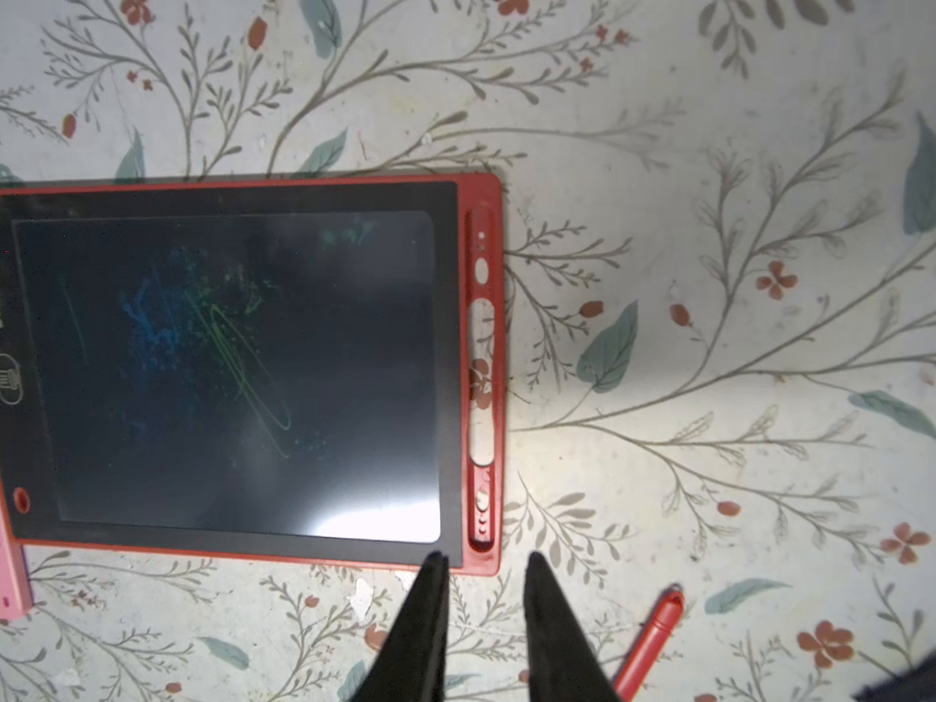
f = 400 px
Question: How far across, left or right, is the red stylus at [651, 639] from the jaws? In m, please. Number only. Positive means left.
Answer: -0.064

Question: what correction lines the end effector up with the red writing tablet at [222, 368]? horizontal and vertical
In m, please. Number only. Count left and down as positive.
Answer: (0.110, -0.009)

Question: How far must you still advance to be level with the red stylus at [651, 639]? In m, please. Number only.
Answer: 0.031

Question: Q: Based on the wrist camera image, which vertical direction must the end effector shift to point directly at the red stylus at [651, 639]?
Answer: down

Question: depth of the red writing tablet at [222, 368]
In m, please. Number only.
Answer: 0.162

